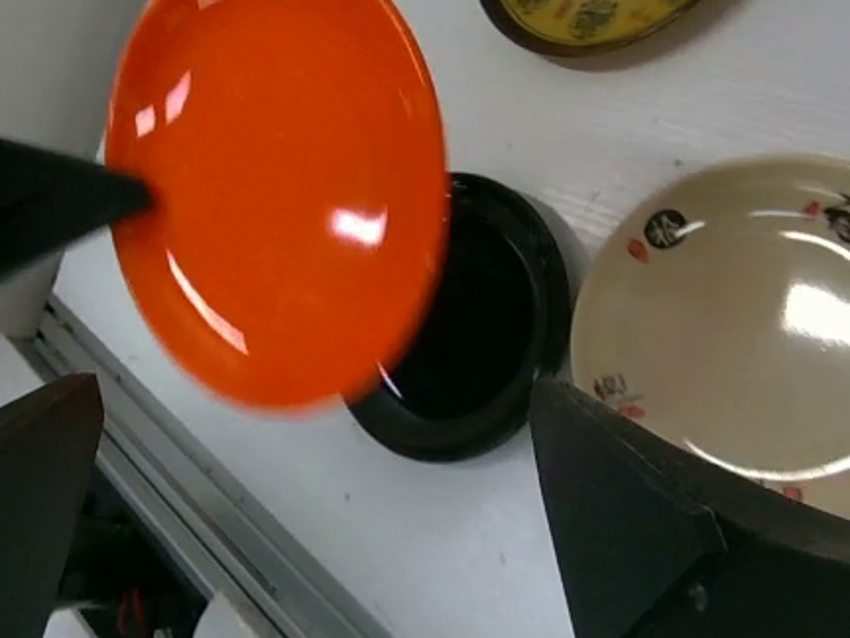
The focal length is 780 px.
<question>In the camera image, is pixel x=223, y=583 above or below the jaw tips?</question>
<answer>below</answer>
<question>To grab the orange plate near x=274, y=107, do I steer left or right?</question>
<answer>left</answer>
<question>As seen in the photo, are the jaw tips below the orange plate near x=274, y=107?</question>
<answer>yes</answer>
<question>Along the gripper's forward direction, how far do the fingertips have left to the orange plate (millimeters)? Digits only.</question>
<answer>124</answer>
